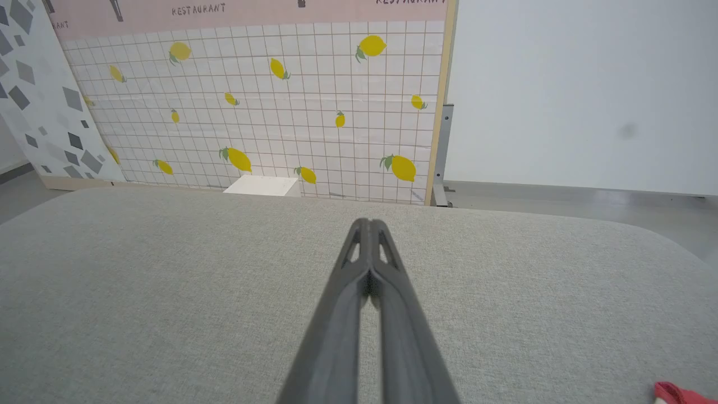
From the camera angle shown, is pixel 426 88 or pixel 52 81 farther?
pixel 52 81

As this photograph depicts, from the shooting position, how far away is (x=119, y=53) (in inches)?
34.37

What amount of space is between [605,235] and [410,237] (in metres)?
0.263

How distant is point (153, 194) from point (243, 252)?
0.961ft

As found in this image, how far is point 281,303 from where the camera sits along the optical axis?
0.263 meters

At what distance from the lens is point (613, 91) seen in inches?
33.49

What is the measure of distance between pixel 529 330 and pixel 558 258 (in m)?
0.126

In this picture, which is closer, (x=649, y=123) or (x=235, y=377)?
(x=235, y=377)

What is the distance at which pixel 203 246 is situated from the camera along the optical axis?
1.121 ft

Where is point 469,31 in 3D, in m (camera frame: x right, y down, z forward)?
(0.341, -0.522, 0.842)

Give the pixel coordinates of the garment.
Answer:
(676, 393)

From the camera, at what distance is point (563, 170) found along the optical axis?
1.010m

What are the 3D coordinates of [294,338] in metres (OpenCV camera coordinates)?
(-0.055, 0.116, 0.232)

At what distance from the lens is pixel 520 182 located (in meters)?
1.062

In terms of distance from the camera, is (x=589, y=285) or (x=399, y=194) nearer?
(x=589, y=285)

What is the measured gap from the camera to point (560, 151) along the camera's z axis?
97.6 centimetres

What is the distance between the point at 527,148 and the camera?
0.993 meters

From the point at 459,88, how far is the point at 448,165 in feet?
0.926
